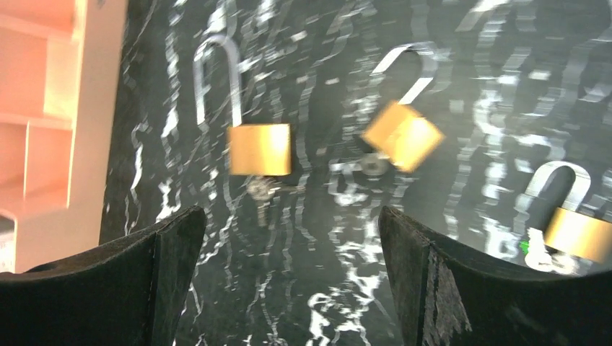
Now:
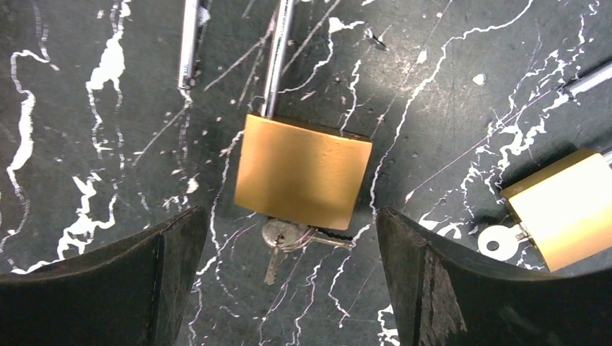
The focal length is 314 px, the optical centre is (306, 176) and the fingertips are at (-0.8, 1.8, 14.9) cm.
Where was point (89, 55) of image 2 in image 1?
[162, 120]
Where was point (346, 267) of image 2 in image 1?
[305, 205]
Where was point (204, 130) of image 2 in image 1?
[214, 143]
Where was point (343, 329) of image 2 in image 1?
[316, 251]
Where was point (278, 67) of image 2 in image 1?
[238, 102]
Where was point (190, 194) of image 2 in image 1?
[213, 180]
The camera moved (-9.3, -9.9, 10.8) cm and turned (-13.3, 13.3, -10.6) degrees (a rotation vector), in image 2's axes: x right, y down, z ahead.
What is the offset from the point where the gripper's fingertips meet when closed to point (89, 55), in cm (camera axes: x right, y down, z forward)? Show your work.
Match in image 1: (162, 120)
Lens distortion: small
With the camera's turn undone = (162, 120) rotated by (13.3, -13.3, 10.6) degrees = (67, -17)
Shift in y = -17 - 55 = -72 px
Pixels from centre = -17 - 176 = -193 px
Depth = (focal length × move down - pixels from centre × move ahead) / shift = (314 × (-9.9) - (-193) × 10.8) / (-72) = (-3108.6 - (-2084.4)) / (-72) = -1024.2 / (-72) = 14.2 cm
Right of the camera = (x - centre x) × depth / focal length = (89 - 306) × 14.2 / 314 = -9.8 cm
Down from the camera = (y - centre y) × depth / focal length = (55 - 176) × 14.2 / 314 = -5.5 cm
From the fingertips = (right, down, depth) - fingertips = (-9.8, -5.5, 14.2) - (-0.8, 1.8, 14.9) = (-9.0, -7.3, -0.7) cm
Between the fingers? no
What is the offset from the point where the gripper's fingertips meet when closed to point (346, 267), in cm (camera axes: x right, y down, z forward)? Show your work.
Match in image 1: (305, 205)
Lens distortion: small
With the camera's turn undone = (305, 205) rotated by (13.3, -13.3, 10.6) degrees = (232, 124)
Shift in y = 124 - 267 = -143 px
Pixels from centre = 124 - 176 = -52 px
Depth = (focal length × move down - pixels from centre × move ahead) / shift = (314 × (-9.9) - (-52) × 10.8) / (-143) = (-3108.6 - (-561.6)) / (-143) = -2547 / (-143) = 17.8 cm
Right of the camera = (x - centre x) × depth / focal length = (346 - 306) × 17.8 / 314 = 2.3 cm
Down from the camera = (y - centre y) × depth / focal length = (267 - 176) × 17.8 / 314 = 5.2 cm
From the fingertips = (right, down, depth) - fingertips = (2.3, 5.2, 17.8) - (-0.8, 1.8, 14.9) = (3.1, 3.4, 2.9) cm
Between the fingers? no
